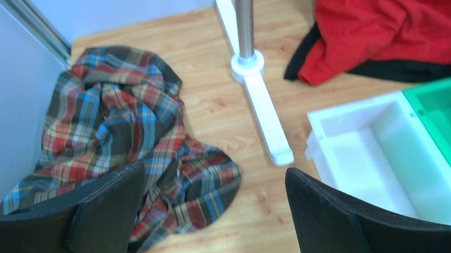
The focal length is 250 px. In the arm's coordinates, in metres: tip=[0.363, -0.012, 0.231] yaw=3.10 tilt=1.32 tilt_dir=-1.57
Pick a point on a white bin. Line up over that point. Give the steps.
White bin: pixel (374, 153)
Spot straight below the gripper: (238, 218)
Offset right in the image ≈ 0.199 m
Offset up in the image ≈ 0.090 m
Image right, in the arm's axes = (cos(yaw), sin(yaw)) = (cos(3.10), sin(3.10)) = (-0.999, 0.042)
Image up, in the arm's axes = (-sin(yaw), cos(yaw)) = (-0.042, -0.999)
Move = offset right · image right + offset up · image up = 0.199 · (-0.999, 0.042) + 0.090 · (-0.042, -0.999) = (-0.203, -0.082) m
New position = tip + move = (0.363, -0.012) + (-0.203, -0.082) = (0.160, -0.094) m
Length of the move = √((-0.203)² + (-0.082)²) = 0.219 m
Lined up already (within 0.02 m)? 0.219 ≥ 0.02, so no
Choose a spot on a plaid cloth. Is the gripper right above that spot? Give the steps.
Plaid cloth: pixel (114, 125)
Spot straight below the gripper: (238, 218)
Offset right in the image ≈ -0.153 m
Offset up in the image ≈ 0.105 m
Image right, in the arm's axes = (cos(yaw), sin(yaw)) = (cos(3.10), sin(3.10)) = (-0.999, 0.042)
Image up, in the arm's axes = (-sin(yaw), cos(yaw)) = (-0.042, -0.999)
Move = offset right · image right + offset up · image up = -0.153 · (-0.999, 0.042) + 0.105 · (-0.042, -0.999) = (0.148, -0.111) m
New position = tip + move = (0.363, -0.012) + (0.148, -0.111) = (0.511, -0.123) m
Length of the move = √(0.148² + (-0.111)²) = 0.185 m
Lined up (within 0.02 m)? 0.185 ≥ 0.02, so no
